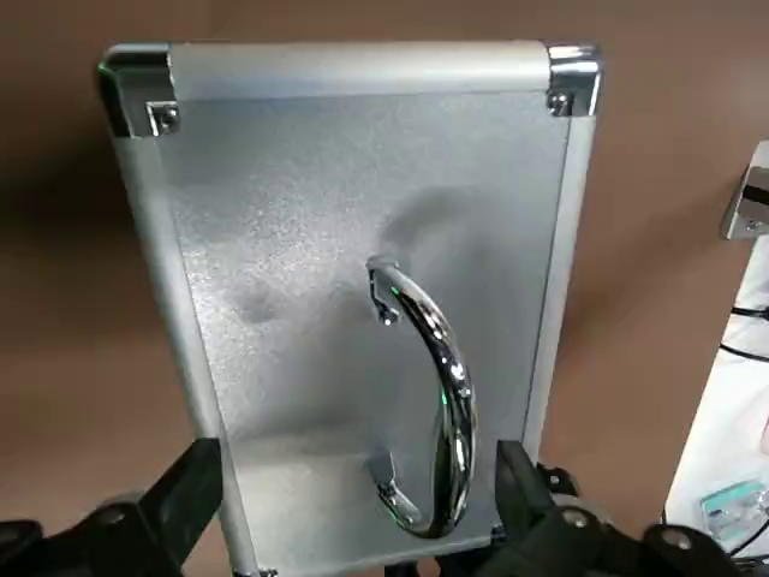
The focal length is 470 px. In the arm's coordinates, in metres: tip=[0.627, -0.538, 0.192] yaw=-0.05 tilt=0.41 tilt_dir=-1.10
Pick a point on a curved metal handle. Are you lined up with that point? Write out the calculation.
Curved metal handle: at (453, 409)
Spot straight below the gripper: (350, 388)
Offset right in the image ≈ 0.028 m
Offset up in the image ≈ 0.017 m, after correcting for the viewing angle (in raw pixels, the point is below the landing spot)
Image right, in the arm's axes = (cos(yaw), sin(yaw)) = (cos(-0.05), sin(-0.05)) = (0.999, -0.050)
Image up, in the arm's axes = (-sin(yaw), cos(yaw)) = (0.050, 0.999)
Move = offset right × image right + offset up × image up = 0.028 × (0.999, -0.050) + 0.017 × (0.050, 0.999) = (0.029, 0.016) m
Target = tip + move = (0.627, -0.538) + (0.029, 0.016) = (0.656, -0.522) m
Length of the move = √(0.029² + 0.016²) = 0.033 m
Lined up (within 0.02 m)? 0.033 ≥ 0.02, so no
